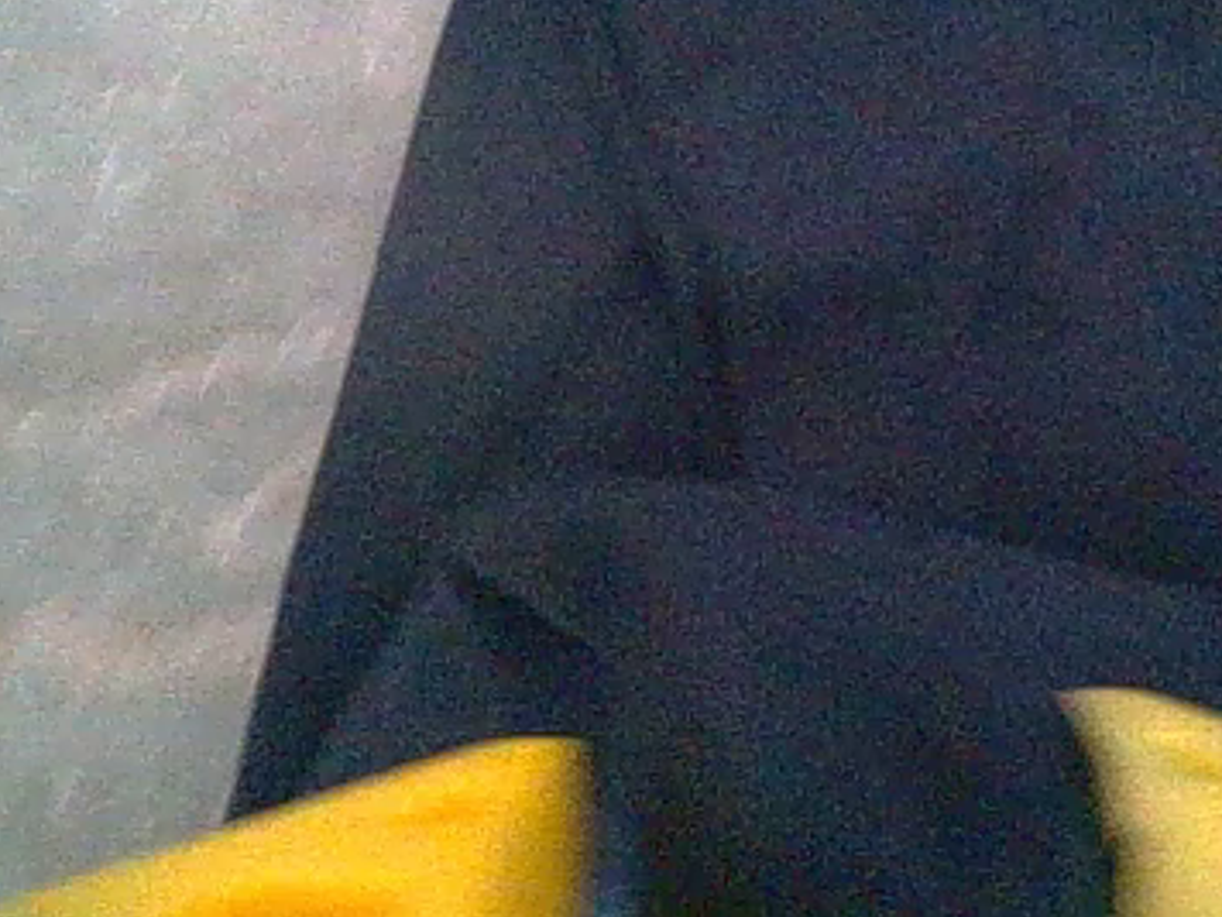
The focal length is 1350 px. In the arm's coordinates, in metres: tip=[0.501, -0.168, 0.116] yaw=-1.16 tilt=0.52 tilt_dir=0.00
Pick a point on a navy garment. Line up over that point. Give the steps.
Navy garment: pixel (1168, 111)
Where the gripper would land: (675, 543)
Offset right in the image ≈ 0.075 m
Offset up in the image ≈ 0.060 m
Image right, in the arm's axes = (cos(yaw), sin(yaw)) = (cos(-1.16), sin(-1.16)) = (0.399, -0.917)
Image up, in the arm's axes = (-sin(yaw), cos(yaw)) = (0.917, 0.399)
Move = offset right * image right + offset up * image up = 0.075 * (0.399, -0.917) + 0.060 * (0.917, 0.399) = (0.085, -0.045) m
Target = tip + move = (0.501, -0.168) + (0.085, -0.045) = (0.586, -0.213) m
Length of the move = sqrt(0.085^2 + (-0.045)^2) = 0.096 m
Lined up before the move (within 0.02 m)? 0.096 >= 0.02, so no
